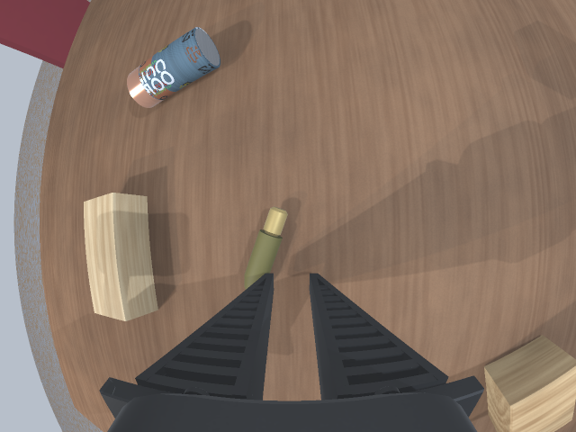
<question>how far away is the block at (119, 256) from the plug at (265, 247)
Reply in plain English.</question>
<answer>Roughly 0.098 m in a straight line.</answer>
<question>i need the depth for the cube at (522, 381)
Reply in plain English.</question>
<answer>It's 0.073 m away.</answer>
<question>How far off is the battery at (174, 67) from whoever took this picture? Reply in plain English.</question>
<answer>I'd say 0.138 m.</answer>
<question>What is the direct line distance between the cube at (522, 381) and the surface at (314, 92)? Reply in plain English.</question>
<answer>roughly 0.189 m</answer>
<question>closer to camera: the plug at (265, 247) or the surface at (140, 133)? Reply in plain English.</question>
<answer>That would be the plug at (265, 247).</answer>
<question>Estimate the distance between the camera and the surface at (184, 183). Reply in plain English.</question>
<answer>Approximately 0.164 m.</answer>
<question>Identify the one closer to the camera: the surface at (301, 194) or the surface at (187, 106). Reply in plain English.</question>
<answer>The surface at (301, 194) sits closer.</answer>
